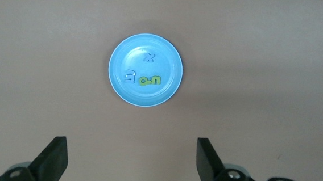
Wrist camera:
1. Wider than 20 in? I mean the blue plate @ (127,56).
no
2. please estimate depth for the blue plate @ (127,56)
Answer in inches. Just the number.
24.1
